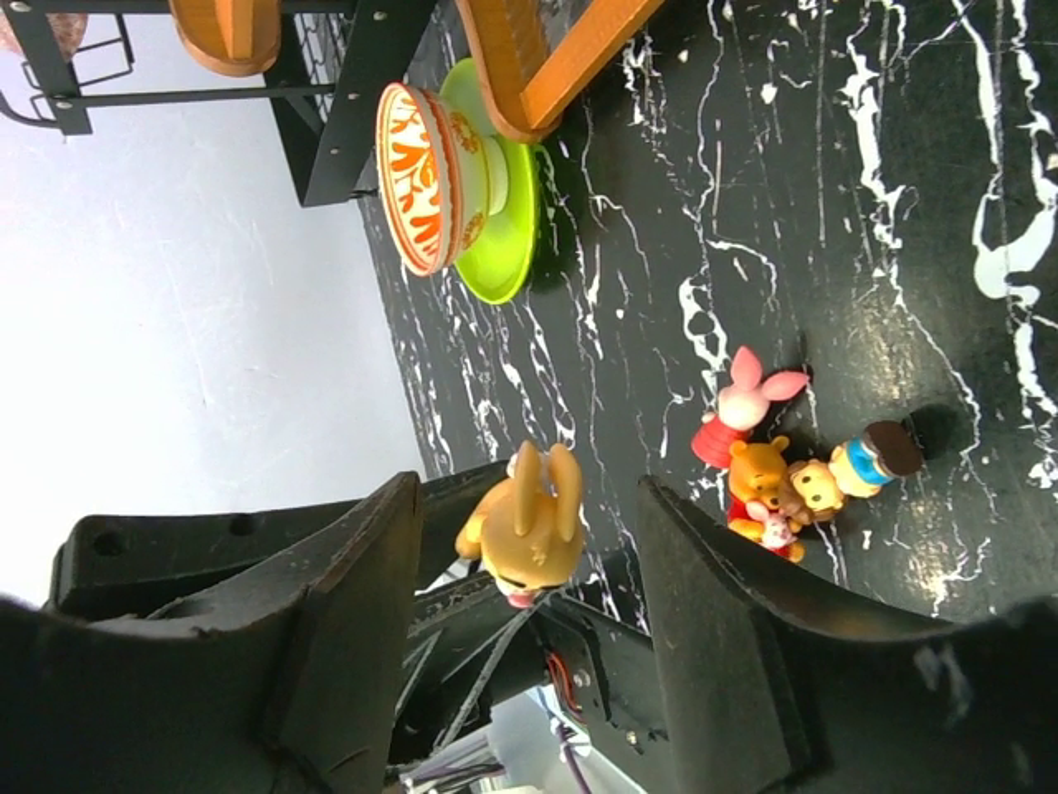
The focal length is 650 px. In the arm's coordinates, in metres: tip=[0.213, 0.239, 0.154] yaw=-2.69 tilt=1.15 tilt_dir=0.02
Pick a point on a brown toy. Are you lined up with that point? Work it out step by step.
Brown toy: pixel (523, 530)
Going straight down, the gripper lands at: (527, 488)
Offset right in the picture ≈ 0.012 m
Offset up in the picture ≈ -0.001 m
Picture right, in the arm's axes = (cos(yaw), sin(yaw)) = (cos(-2.69), sin(-2.69)) = (-0.900, -0.436)
Picture up, in the arm's axes = (-sin(yaw), cos(yaw)) = (0.436, -0.900)
Move = offset right * picture right + offset up * picture up = 0.012 * (-0.900, -0.436) + (-0.001) * (0.436, -0.900) = (-0.011, -0.004) m
Goal = tip + move = (0.213, 0.239) + (-0.011, -0.004) = (0.202, 0.235) m
Distance to move = sqrt((-0.011)^2 + (-0.004)^2) = 0.012 m
Lined up (within 0.02 m)? 0.012 < 0.02, so yes
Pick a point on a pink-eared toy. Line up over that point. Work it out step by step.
Pink-eared toy: pixel (744, 404)
Going straight down, the gripper lands at: (527, 488)
Offset right in the picture ≈ -0.055 m, ignoring height (the point only appears right of the landing spot because of the viewpoint)
Offset up in the picture ≈ -0.033 m, ignoring height (the point only appears above the landing spot because of the viewpoint)
Picture right, in the arm's axes = (cos(yaw), sin(yaw)) = (cos(-2.69), sin(-2.69)) = (-0.900, -0.436)
Picture up, in the arm's axes = (-sin(yaw), cos(yaw)) = (0.436, -0.900)
Move = offset right * picture right + offset up * picture up = -0.055 * (-0.900, -0.436) + (-0.033) * (0.436, -0.900) = (0.035, 0.054) m
Goal = tip + move = (0.213, 0.239) + (0.035, 0.054) = (0.248, 0.293) m
Distance to move = sqrt(0.035^2 + 0.054^2) = 0.064 m
Already lined up (within 0.02 m)? 0.064 >= 0.02, so no
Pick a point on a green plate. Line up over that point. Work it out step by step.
Green plate: pixel (493, 265)
Going straight down, the gripper lands at: (527, 488)
Offset right in the picture ≈ -0.294 m
Offset up in the picture ≈ -0.035 m, ignoring height (the point only appears above the landing spot because of the viewpoint)
Picture right, in the arm's axes = (cos(yaw), sin(yaw)) = (cos(-2.69), sin(-2.69)) = (-0.900, -0.436)
Picture up, in the arm's axes = (-sin(yaw), cos(yaw)) = (0.436, -0.900)
Move = offset right * picture right + offset up * picture up = -0.294 * (-0.900, -0.436) + (-0.035) * (0.436, -0.900) = (0.249, 0.160) m
Goal = tip + move = (0.213, 0.239) + (0.249, 0.160) = (0.462, 0.399) m
Distance to move = sqrt(0.249^2 + 0.160^2) = 0.296 m
Already lined up (within 0.02 m)? 0.296 >= 0.02, so no
